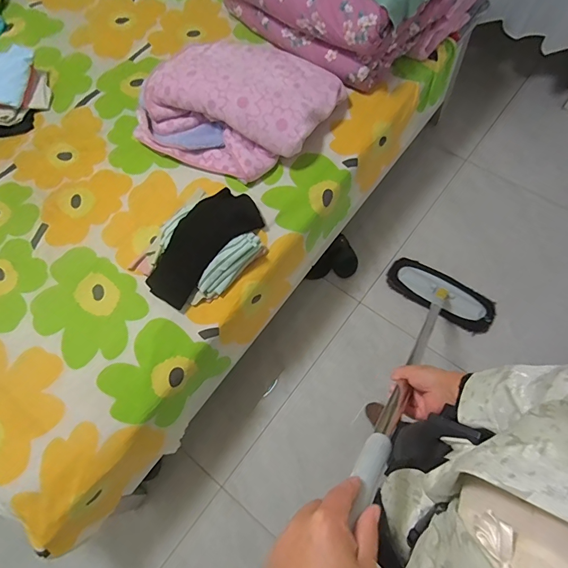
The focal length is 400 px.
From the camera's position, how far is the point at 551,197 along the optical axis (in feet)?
5.252

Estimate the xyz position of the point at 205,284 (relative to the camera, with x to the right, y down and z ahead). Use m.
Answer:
(-0.196, 0.001, 0.997)

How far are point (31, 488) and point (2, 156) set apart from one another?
1020 millimetres

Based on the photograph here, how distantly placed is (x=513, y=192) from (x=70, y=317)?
66.23 inches

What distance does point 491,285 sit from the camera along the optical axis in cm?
158.8

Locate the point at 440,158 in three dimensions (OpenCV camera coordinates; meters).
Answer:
(0.692, -0.551, 1.760)

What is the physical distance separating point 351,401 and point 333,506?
1.148 meters

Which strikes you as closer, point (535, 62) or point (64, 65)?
point (64, 65)

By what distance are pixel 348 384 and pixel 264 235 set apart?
0.683 metres

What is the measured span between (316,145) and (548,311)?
3.558 feet

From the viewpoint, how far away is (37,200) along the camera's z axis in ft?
3.911

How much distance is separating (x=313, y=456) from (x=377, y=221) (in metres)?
0.945

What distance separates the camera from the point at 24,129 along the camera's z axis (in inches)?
52.52

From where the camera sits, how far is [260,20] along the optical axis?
1.325 m

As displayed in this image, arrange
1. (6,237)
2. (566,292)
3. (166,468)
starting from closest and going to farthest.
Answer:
(6,237)
(166,468)
(566,292)

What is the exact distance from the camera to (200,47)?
123.7 centimetres

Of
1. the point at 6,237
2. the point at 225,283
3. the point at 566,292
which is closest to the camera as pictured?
the point at 225,283

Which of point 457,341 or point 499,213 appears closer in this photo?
point 457,341

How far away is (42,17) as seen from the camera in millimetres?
1564

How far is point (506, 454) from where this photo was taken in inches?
11.11

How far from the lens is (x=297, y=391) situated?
4.722 ft

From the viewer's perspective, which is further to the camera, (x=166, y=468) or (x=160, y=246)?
(x=166, y=468)

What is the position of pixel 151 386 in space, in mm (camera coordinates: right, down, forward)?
(-315, 243, 948)
